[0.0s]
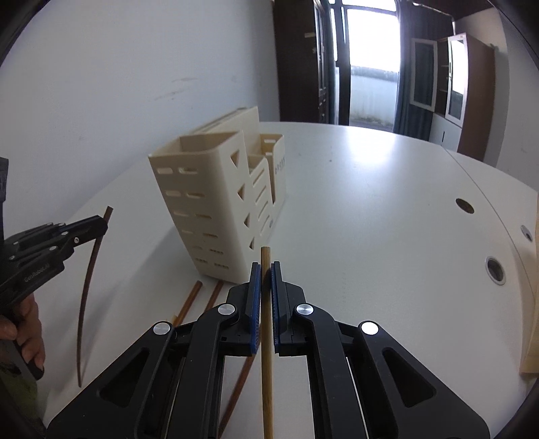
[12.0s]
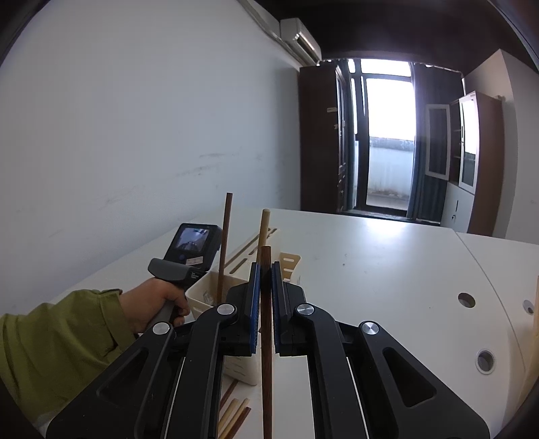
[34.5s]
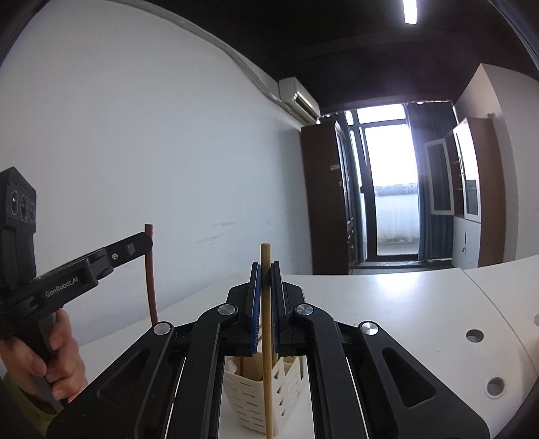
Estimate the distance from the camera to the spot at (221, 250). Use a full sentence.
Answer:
The distance from the camera to the spot at (221, 250) is 113.6 centimeters.
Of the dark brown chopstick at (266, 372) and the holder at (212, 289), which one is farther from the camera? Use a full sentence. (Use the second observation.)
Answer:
Of the two, the holder at (212, 289) and the dark brown chopstick at (266, 372), the farther is the holder.
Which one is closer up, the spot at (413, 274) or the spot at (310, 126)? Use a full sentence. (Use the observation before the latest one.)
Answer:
From the camera's viewpoint, the closer of the spot at (413, 274) and the spot at (310, 126) is the spot at (413, 274).
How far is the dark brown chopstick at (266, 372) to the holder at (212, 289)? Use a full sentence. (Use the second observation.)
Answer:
The Euclidean distance from the dark brown chopstick at (266, 372) to the holder at (212, 289) measures 15.6 centimeters.
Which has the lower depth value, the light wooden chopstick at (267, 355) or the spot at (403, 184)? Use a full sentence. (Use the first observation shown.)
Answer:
When the light wooden chopstick at (267, 355) and the spot at (403, 184) are compared by distance to the camera, the closer is the light wooden chopstick at (267, 355).
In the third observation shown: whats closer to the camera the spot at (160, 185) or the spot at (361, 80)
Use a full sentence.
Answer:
Looking at the spot at (160, 185) and the spot at (361, 80), what sits nearer the lens is the spot at (160, 185).
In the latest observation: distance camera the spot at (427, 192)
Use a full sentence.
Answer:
Looking through the camera, the spot at (427, 192) is about 229.9 centimeters away.
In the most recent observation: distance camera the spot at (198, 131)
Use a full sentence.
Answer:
The distance from the camera to the spot at (198, 131) is 100.6 centimeters.
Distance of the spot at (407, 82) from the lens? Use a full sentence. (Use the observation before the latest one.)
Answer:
From the lens, the spot at (407, 82) is about 204.7 centimeters away.
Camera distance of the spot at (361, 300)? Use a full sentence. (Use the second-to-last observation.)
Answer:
The distance from the camera to the spot at (361, 300) comes out to 39.2 centimeters.
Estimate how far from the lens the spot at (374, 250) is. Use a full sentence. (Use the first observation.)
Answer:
Looking through the camera, the spot at (374, 250) is about 26.4 centimeters away.
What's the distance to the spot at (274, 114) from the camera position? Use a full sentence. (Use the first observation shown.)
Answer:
The estimated depth of the spot at (274, 114) from the camera is 198.3 centimeters.
